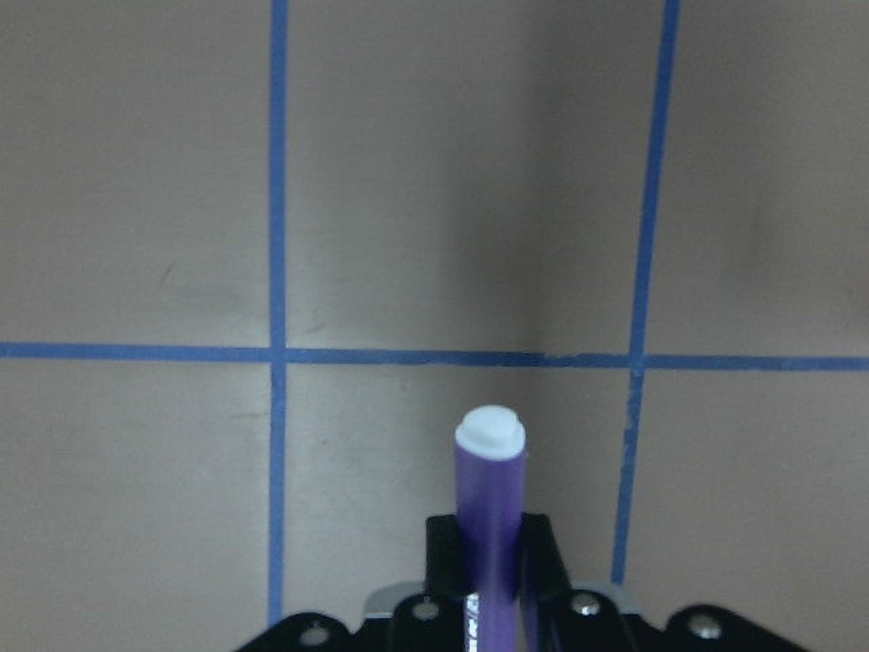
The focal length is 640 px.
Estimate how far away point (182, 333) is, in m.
0.412
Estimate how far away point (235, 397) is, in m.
0.422
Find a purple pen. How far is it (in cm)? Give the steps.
Position in the image: (490, 435)
Endpoints: (459, 528), (519, 528)
Span in pixels = 519 − 459 = 60 px
Actual span ≈ 1.4 cm
Depth = focal length × actual span ÷ span in pixels = 640 × 1.4 ÷ 60 = 14.9 cm
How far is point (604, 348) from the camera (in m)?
0.430
